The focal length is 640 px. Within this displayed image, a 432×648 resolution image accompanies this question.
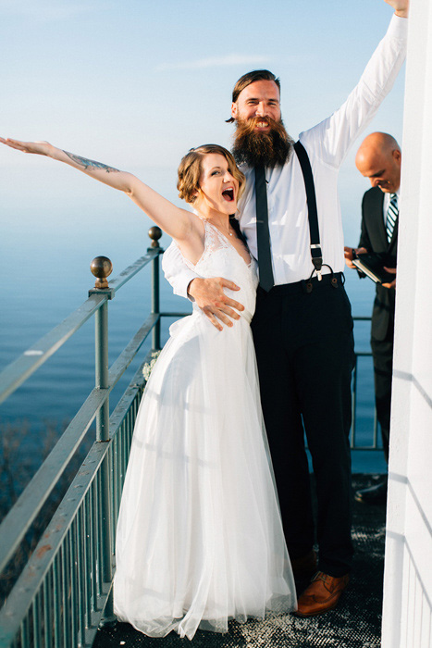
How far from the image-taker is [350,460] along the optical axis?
94.0 inches

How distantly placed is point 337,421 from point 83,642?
1098 millimetres

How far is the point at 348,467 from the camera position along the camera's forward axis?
2365 millimetres

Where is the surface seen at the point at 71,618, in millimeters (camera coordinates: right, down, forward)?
(-383, 781, 1684)

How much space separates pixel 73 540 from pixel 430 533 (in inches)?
34.9

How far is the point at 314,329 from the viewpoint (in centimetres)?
221

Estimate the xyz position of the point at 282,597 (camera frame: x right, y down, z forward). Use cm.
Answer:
(23, 96, 223)

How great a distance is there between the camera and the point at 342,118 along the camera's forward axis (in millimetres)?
2307

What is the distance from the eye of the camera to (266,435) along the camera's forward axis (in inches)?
93.7

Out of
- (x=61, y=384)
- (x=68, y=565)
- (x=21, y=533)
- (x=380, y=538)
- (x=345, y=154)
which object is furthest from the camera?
(x=61, y=384)

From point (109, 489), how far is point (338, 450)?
2.72ft

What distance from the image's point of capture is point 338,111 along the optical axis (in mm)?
2328

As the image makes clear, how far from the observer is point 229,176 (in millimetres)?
2240

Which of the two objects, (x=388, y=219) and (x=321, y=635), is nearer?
(x=321, y=635)

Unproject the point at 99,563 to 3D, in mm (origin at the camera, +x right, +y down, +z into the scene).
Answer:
(-388, 796, 2113)

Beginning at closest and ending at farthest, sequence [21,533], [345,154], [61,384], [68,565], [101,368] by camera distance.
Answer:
1. [21,533]
2. [68,565]
3. [101,368]
4. [345,154]
5. [61,384]

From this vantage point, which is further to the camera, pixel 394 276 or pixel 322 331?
pixel 394 276

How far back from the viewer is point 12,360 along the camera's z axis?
1.10 metres

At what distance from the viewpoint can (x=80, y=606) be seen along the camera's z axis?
5.81 ft

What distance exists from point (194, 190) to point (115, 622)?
5.03 feet

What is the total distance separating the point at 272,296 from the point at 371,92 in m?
0.78

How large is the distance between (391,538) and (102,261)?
114cm

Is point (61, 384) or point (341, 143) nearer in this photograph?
point (341, 143)
